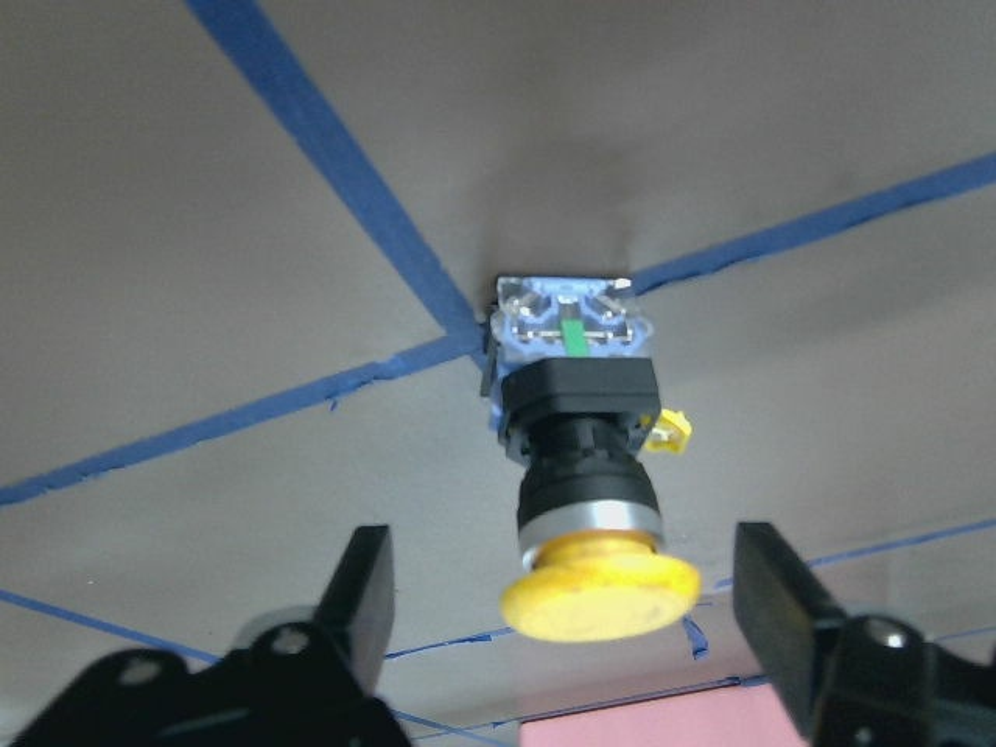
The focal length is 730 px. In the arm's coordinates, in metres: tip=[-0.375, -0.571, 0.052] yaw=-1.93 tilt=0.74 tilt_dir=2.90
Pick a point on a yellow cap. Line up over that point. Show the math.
Yellow cap: pixel (599, 584)
Spot straight below the gripper: (562, 547)
Gap right in the picture ≈ 0.004 m
Gap up in the picture ≈ 0.024 m (measured parallel to the ground, though from here the point appears below the landing spot)
Picture right, in the arm's axes = (cos(yaw), sin(yaw)) = (cos(-1.93), sin(-1.93)) = (-0.352, -0.936)
Picture up, in the arm's axes = (-sin(yaw), cos(yaw)) = (0.936, -0.352)
Move = gap right · picture right + gap up · picture up = 0.004 · (-0.352, -0.936) + 0.024 · (0.936, -0.352) = (0.021, -0.012) m
New position = tip + move = (-0.375, -0.571) + (0.021, -0.012) = (-0.354, -0.583) m
Distance to move = √(0.021² + (-0.012)²) = 0.024 m
Lined up before the move (within 0.02 m)? 0.024 ≥ 0.02, so no
